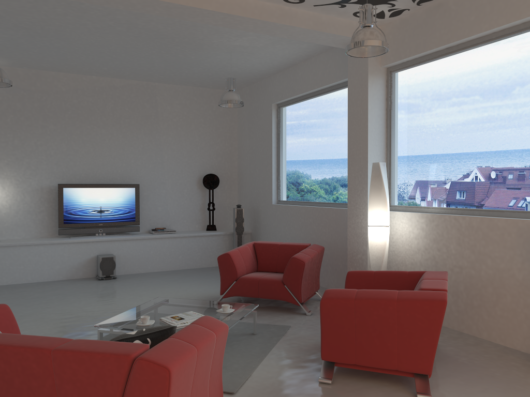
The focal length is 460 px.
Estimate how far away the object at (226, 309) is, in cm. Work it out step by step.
Edges: (217, 310), (234, 310)
True size ≈ 16.4 cm
Apparent size = 234 - 217 = 17 px
Distance = focal length · true size / apparent size = 460 · 16.4 / 17 = 443.8 cm
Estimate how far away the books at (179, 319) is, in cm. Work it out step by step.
Edges: (166, 323), (204, 315)
True size ≈ 35.0 cm
Apparent size = √((204 - 166)² + (323 - 315)²) = 39 px
Distance = focal length · true size / apparent size = 460 · 35.0 / 39 = 412.8 cm
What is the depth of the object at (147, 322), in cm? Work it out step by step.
Edges: (137, 320), (154, 322)
True size ≈ 15.1 cm
Apparent size = √((154 - 137)² + (322 - 320)²) = 17 px
Distance = focal length · true size / apparent size = 460 · 15.1 / 17 = 408.6 cm
